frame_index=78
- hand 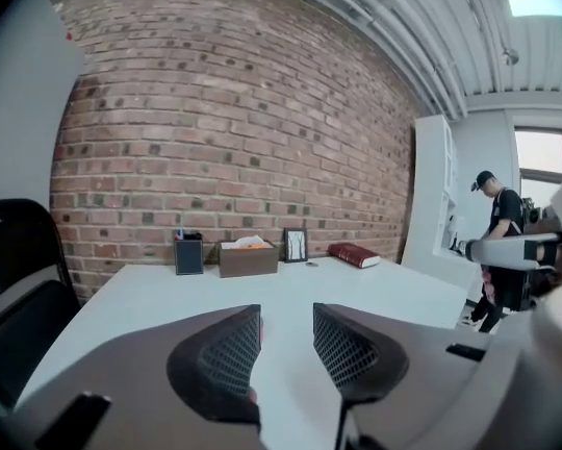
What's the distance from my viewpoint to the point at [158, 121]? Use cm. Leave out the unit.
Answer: 41.4
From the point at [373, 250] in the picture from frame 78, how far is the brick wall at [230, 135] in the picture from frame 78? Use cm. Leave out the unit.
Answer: 109.0
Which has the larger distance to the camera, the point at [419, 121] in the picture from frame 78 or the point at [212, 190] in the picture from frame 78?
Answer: point at [419, 121] in the picture from frame 78
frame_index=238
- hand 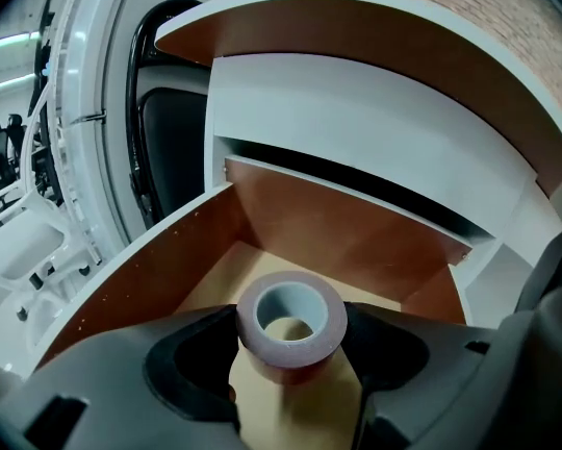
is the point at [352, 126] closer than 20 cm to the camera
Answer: yes
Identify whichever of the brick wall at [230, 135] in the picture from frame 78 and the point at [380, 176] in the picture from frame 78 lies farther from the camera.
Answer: point at [380, 176] in the picture from frame 78
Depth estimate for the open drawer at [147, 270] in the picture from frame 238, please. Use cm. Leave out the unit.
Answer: 10.7
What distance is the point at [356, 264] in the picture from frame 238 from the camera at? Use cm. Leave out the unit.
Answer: 17.7
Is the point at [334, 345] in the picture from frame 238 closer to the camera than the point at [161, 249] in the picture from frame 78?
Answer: yes
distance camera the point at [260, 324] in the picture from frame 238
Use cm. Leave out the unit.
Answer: 7.9
